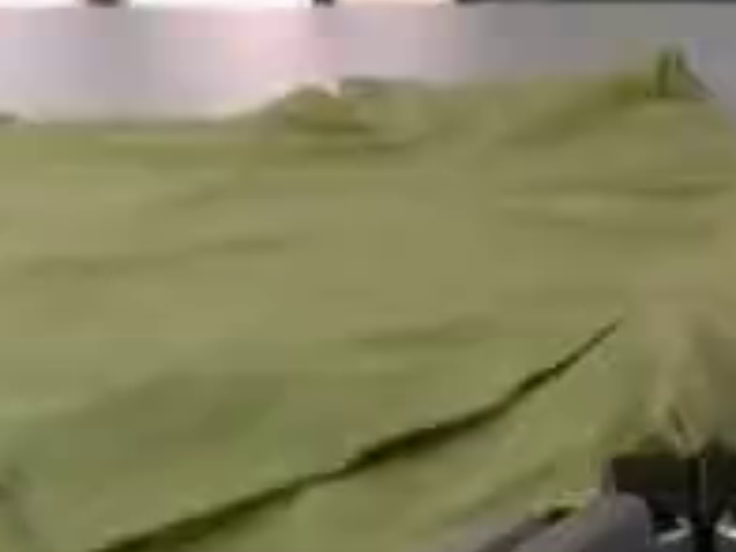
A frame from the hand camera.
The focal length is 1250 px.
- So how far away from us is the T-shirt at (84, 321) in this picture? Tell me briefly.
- Somewhere near 41.1 centimeters.
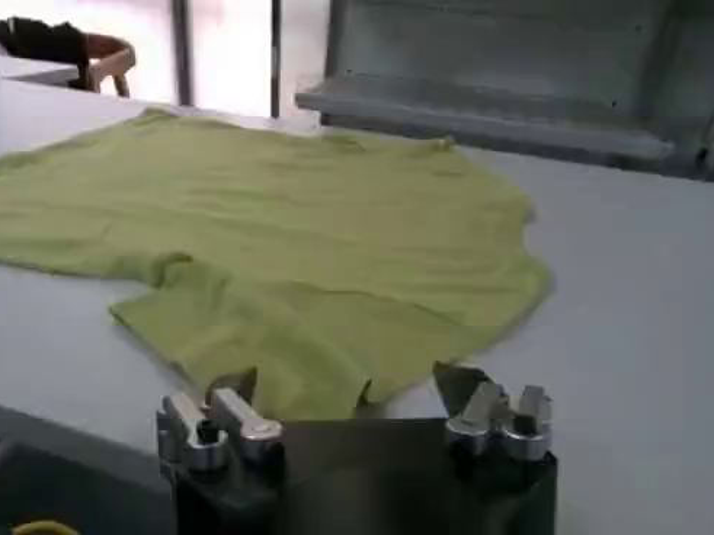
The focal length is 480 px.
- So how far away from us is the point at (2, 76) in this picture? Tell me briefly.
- Somewhere near 85.8 centimeters.
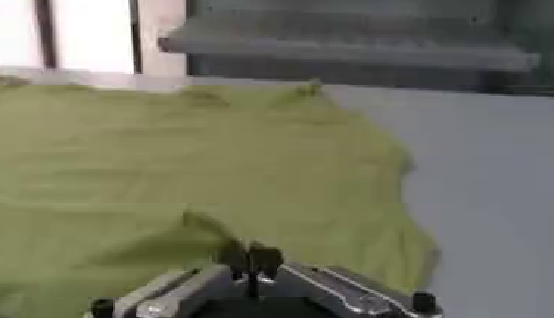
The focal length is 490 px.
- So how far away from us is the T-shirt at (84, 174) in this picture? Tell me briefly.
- Somewhere near 40.3 centimeters.
